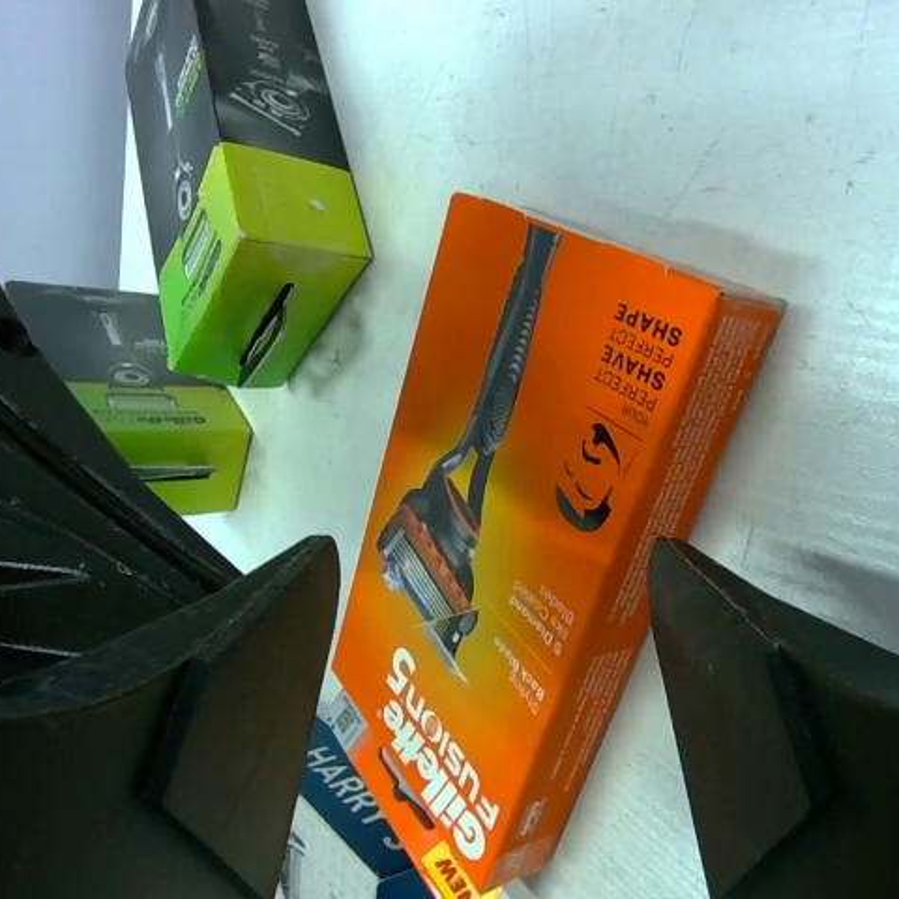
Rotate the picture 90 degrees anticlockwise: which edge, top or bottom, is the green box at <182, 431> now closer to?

Bottom

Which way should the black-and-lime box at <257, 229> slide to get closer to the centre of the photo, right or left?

Right

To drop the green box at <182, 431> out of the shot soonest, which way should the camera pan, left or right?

Right

